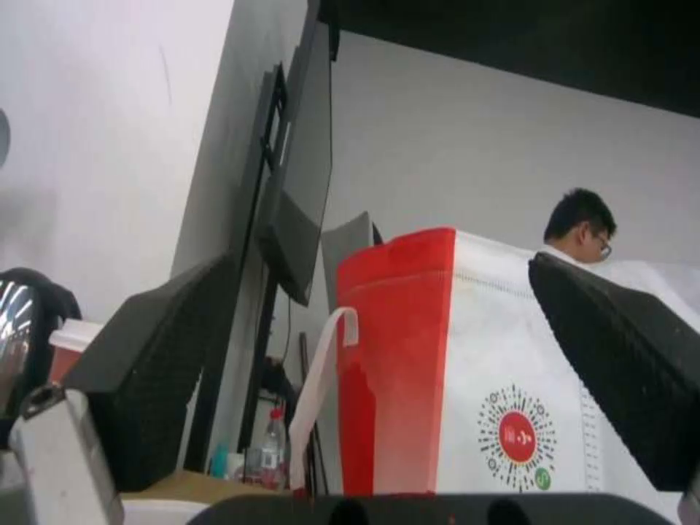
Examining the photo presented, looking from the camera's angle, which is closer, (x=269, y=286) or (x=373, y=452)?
(x=373, y=452)

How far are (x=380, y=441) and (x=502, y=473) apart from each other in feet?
0.241

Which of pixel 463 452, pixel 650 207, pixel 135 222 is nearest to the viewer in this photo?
pixel 463 452

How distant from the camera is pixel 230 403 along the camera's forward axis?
3.694ft

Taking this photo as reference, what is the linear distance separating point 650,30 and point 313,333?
324.3 cm

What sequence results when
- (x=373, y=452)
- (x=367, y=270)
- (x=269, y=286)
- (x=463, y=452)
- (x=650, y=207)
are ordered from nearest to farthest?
(x=463, y=452)
(x=373, y=452)
(x=367, y=270)
(x=269, y=286)
(x=650, y=207)

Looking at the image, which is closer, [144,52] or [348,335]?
[348,335]

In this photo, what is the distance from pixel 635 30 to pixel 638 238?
1.267m

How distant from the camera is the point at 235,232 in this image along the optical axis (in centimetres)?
91.8

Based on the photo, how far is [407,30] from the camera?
3.192 meters

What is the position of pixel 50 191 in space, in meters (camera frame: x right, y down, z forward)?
(-0.690, -0.123, 0.801)

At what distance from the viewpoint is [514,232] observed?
2.829m

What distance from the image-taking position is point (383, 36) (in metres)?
3.263

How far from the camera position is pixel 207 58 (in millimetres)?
864

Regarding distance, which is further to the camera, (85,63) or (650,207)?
(650,207)

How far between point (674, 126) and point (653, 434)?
419.2 centimetres

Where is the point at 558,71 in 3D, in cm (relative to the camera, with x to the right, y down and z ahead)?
(183.2, -127.8, 312.5)

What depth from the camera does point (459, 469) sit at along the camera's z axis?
189mm

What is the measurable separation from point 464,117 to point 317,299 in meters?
1.701

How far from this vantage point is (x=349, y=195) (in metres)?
2.840

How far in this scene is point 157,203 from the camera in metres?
0.804

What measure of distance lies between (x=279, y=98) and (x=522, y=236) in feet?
7.894

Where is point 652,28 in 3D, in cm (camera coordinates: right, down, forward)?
(239.1, -140.7, 281.3)
